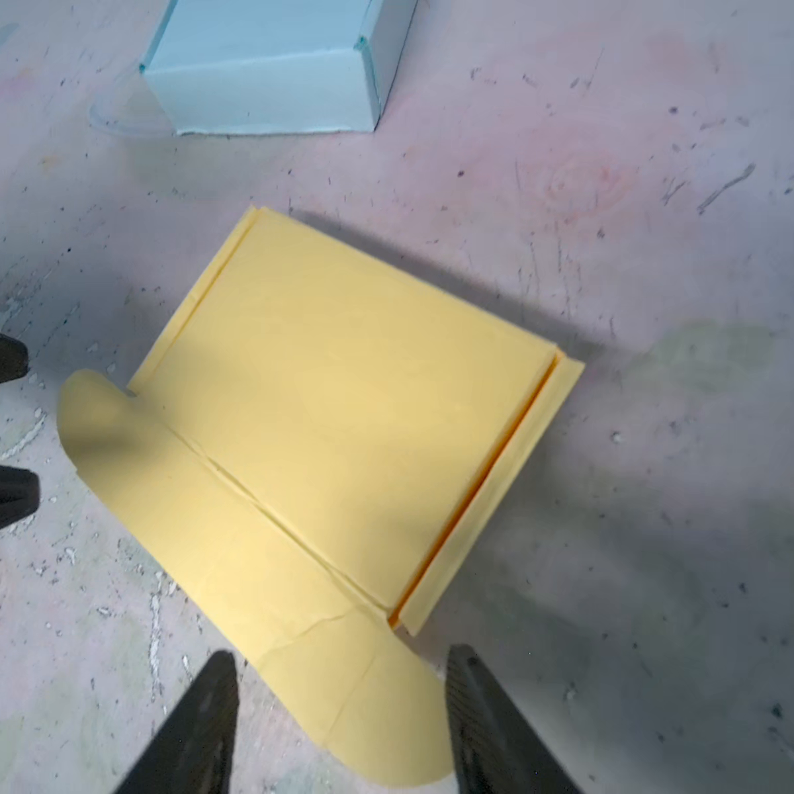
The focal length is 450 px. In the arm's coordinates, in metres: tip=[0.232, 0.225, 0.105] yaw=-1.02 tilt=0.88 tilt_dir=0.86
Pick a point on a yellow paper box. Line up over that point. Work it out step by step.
Yellow paper box: pixel (313, 450)
Spot straight below the gripper: (386, 646)
Gap right in the picture ≈ -0.025 m
Gap up in the picture ≈ 0.061 m
Picture right, in the arm's axes = (cos(yaw), sin(yaw)) = (cos(-1.02), sin(-1.02)) = (0.523, -0.852)
Picture up, in the arm's axes = (-sin(yaw), cos(yaw)) = (0.852, 0.523)
Move = gap right * picture right + gap up * picture up = -0.025 * (0.523, -0.852) + 0.061 * (0.852, 0.523) = (0.039, 0.053) m
Goal = tip + move = (0.232, 0.225) + (0.039, 0.053) = (0.271, 0.278) m
Length of the move = sqrt(0.039^2 + 0.053^2) = 0.066 m
Lined up before the move (within 0.02 m)? 0.066 >= 0.02, so no
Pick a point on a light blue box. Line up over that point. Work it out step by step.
Light blue box: pixel (251, 67)
Spot straight below the gripper: (386, 646)
Gap right in the picture ≈ -0.063 m
Gap up in the picture ≈ 0.274 m
Picture right, in the arm's axes = (cos(yaw), sin(yaw)) = (cos(-1.02), sin(-1.02)) = (0.523, -0.852)
Picture up, in the arm's axes = (-sin(yaw), cos(yaw)) = (0.852, 0.523)
Move = gap right * picture right + gap up * picture up = -0.063 * (0.523, -0.852) + 0.274 * (0.852, 0.523) = (0.200, 0.197) m
Goal = tip + move = (0.232, 0.225) + (0.200, 0.197) = (0.432, 0.422) m
Length of the move = sqrt(0.200^2 + 0.197^2) = 0.281 m
Lined up before the move (within 0.02 m)? 0.281 >= 0.02, so no
